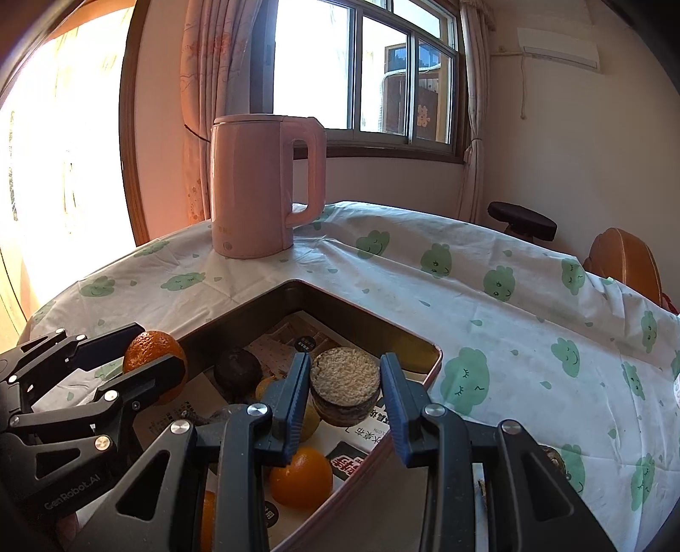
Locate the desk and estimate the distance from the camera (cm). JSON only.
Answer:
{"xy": [489, 314], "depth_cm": 26.3}

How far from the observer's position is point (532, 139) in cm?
150.1

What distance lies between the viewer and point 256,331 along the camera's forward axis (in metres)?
0.223

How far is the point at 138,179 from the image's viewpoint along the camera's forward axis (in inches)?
26.64

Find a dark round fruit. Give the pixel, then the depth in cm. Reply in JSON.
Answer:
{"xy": [238, 374], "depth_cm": 16.7}

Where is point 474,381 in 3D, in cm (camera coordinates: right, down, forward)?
(10.9, 7.4, 18.7)

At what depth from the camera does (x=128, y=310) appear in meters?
0.245

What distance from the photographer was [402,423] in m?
0.072

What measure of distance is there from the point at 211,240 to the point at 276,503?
16.21 inches

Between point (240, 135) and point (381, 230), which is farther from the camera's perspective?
point (381, 230)

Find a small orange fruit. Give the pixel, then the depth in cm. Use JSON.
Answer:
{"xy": [302, 478], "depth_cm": 10.2}

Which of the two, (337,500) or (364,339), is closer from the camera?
(337,500)

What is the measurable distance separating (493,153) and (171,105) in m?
2.381

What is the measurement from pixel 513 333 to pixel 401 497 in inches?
8.18

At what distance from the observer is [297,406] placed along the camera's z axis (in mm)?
84

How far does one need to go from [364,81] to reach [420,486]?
66.41 inches

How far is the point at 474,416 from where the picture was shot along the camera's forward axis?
6.31 inches

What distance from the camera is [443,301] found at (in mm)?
282

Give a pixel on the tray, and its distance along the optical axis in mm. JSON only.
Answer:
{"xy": [419, 353], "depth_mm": 177}

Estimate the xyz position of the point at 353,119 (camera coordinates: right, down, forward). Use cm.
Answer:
(5.6, -93.8, 119.0)

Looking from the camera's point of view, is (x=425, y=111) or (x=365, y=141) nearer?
(x=365, y=141)
